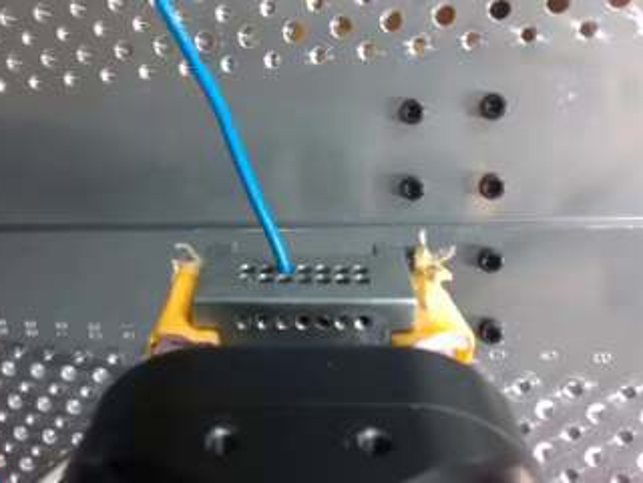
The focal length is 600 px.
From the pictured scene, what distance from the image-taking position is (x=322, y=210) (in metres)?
0.288

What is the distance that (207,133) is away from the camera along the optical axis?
0.298 m

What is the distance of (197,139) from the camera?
0.300 m

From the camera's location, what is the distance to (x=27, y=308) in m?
0.351

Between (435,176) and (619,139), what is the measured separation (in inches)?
2.89

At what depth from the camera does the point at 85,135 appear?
318 mm

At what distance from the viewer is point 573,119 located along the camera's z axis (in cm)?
25.0

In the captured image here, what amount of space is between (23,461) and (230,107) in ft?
0.862

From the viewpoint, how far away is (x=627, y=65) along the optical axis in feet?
0.791

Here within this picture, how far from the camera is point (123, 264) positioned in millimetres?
327

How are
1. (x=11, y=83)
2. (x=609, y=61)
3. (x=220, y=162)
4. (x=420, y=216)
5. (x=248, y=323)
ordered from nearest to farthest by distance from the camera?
(x=248, y=323) < (x=609, y=61) < (x=420, y=216) < (x=220, y=162) < (x=11, y=83)

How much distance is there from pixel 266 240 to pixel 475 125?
0.112 m

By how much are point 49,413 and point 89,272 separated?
9.8 cm

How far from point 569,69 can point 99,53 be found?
221mm

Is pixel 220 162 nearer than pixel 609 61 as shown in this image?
No

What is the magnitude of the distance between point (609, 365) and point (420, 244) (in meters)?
0.096

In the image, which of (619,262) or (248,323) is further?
(619,262)

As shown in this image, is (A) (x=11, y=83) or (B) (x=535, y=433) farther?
(A) (x=11, y=83)

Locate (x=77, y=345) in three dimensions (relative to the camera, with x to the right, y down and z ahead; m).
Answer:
(-0.141, 0.060, 0.346)

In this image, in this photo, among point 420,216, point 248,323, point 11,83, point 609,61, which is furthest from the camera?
point 11,83

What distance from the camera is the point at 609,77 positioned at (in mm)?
244

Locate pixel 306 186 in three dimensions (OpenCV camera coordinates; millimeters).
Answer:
(-7, -26, 288)

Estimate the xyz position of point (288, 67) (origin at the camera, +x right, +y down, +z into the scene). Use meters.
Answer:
(-0.015, -0.080, 0.279)
